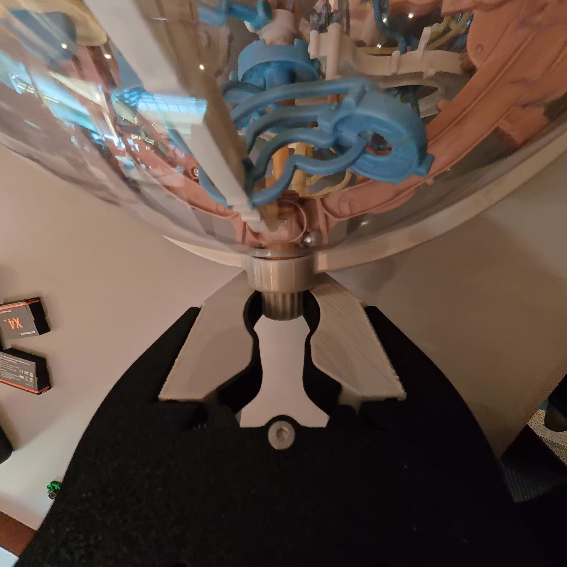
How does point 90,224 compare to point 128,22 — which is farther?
point 90,224

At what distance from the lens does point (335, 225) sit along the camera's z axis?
0.086m

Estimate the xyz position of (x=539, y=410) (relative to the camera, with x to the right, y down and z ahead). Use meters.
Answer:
(0.218, 0.108, 0.203)

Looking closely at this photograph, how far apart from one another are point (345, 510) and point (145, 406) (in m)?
0.051

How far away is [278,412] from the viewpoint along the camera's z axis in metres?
0.230

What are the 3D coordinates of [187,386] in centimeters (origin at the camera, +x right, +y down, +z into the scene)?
(-2.6, 2.8, 6.6)

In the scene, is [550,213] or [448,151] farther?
[550,213]

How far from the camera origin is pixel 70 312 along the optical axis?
25.2cm

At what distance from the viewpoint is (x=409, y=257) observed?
178mm

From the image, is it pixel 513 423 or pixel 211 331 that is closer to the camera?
pixel 211 331

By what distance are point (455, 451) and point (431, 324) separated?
15.4 centimetres

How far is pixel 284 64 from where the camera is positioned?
2.54 inches

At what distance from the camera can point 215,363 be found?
0.236 ft

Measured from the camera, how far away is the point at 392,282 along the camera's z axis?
0.184 metres

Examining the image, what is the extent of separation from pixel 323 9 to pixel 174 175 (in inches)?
2.28

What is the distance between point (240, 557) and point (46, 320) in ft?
1.103

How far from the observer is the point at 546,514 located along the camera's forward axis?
185 millimetres
